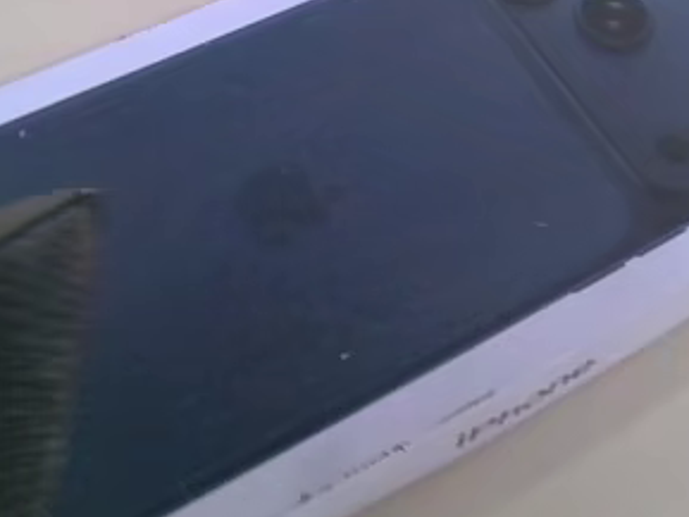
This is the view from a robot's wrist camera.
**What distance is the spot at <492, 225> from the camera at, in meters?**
around 0.160 meters

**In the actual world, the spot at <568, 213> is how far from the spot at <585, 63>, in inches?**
around 1.3 inches

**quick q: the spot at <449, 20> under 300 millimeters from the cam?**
yes

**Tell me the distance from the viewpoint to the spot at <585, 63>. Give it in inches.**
around 7.0 inches

